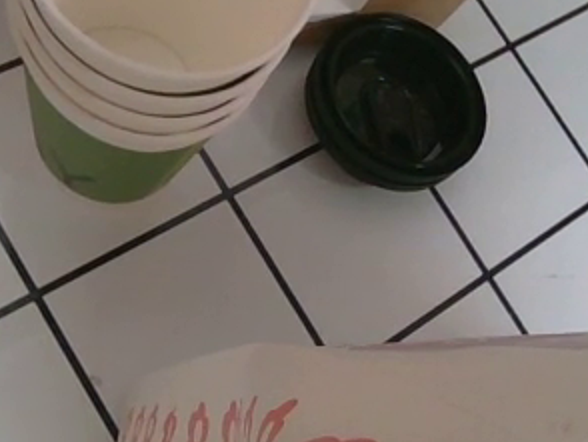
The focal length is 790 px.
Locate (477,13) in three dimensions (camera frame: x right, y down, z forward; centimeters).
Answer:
(10.5, -12.0, 46.0)

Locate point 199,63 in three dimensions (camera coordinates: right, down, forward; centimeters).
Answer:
(-3.8, -6.4, 31.9)

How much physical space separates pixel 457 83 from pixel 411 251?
88 mm

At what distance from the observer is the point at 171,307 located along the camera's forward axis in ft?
1.146

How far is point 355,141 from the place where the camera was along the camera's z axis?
374mm

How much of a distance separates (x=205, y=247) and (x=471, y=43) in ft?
0.661

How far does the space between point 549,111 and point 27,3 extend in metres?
0.326

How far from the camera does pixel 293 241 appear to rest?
379 millimetres

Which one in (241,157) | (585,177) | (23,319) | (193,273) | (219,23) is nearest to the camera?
(219,23)

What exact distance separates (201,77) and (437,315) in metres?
0.215

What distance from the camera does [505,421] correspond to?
7.1cm

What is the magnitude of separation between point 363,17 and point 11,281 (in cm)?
20.8

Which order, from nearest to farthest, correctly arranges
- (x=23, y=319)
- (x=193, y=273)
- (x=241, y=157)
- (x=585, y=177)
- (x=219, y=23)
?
(x=219, y=23), (x=23, y=319), (x=193, y=273), (x=241, y=157), (x=585, y=177)

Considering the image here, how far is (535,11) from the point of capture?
478mm

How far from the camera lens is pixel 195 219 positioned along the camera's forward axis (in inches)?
14.39

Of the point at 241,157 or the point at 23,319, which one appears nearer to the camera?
the point at 23,319

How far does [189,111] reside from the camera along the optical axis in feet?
0.785

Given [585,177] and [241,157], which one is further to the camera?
[585,177]

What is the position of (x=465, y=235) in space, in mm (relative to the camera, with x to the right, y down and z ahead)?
(88, 7, 413)

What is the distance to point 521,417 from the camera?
0.230ft

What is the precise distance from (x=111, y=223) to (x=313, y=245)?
0.096 meters

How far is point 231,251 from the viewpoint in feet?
1.203

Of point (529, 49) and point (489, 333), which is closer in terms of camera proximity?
point (489, 333)
